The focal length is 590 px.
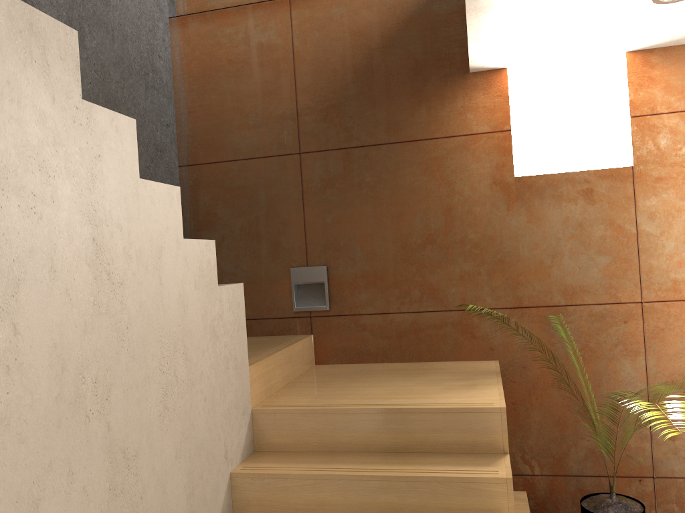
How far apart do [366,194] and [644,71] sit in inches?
62.7

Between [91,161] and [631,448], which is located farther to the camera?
[631,448]

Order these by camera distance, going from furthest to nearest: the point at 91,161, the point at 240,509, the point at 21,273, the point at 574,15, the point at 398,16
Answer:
1. the point at 398,16
2. the point at 574,15
3. the point at 240,509
4. the point at 91,161
5. the point at 21,273

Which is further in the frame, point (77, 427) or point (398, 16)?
point (398, 16)

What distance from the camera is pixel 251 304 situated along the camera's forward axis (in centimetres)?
359

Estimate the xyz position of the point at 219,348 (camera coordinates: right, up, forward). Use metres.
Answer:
(-0.47, -0.35, 2.26)

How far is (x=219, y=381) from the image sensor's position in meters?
2.25

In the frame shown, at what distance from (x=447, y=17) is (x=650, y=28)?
1.04 metres

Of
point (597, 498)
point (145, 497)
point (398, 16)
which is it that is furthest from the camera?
point (398, 16)

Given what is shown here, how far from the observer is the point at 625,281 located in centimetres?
312

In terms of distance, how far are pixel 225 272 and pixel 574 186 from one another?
2061 millimetres

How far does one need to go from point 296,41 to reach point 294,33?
2.0 inches

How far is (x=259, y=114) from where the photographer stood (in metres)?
3.57

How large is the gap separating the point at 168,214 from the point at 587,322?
90.0 inches

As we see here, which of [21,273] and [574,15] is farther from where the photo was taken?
[574,15]

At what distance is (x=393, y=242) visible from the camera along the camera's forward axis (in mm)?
3393

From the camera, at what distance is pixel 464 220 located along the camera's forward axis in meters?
3.30

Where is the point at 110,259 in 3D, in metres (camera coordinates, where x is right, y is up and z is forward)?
(-0.64, -0.01, 1.64)

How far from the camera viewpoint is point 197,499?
203 centimetres

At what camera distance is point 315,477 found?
2.21 meters

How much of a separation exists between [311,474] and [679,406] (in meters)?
1.39

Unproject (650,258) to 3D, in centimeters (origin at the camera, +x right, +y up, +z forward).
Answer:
(160, -1, 309)

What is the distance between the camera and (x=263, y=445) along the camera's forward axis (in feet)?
8.27
